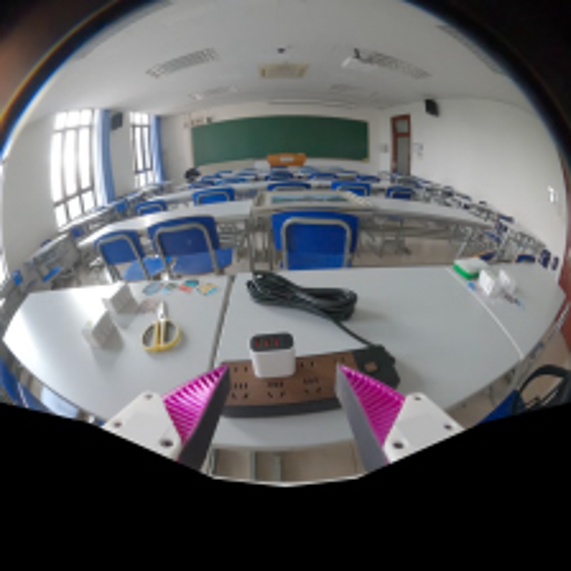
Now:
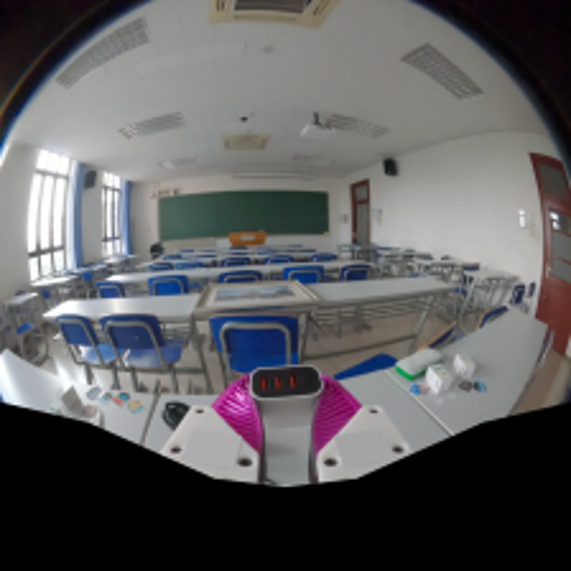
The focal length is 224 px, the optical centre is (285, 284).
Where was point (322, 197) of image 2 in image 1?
[362, 125]
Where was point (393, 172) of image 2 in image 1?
[434, 112]
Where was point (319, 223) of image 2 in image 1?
[359, 149]
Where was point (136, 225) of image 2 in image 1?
[168, 155]
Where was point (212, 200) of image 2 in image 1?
[248, 124]
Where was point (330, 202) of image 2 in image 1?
[370, 131]
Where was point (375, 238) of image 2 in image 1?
[416, 171]
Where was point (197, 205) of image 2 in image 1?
[232, 130]
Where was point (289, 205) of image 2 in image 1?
[328, 130]
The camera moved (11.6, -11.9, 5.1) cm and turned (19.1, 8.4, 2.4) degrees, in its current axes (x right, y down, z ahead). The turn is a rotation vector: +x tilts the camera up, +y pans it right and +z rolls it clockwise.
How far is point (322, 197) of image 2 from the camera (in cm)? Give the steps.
In image 1: (362, 125)
Lens distortion: too large to triangulate
Estimated depth ≈ 725.1 cm
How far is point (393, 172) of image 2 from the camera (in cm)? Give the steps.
In image 1: (434, 112)
Lens distortion: too large to triangulate
Estimated depth ≈ 444.5 cm
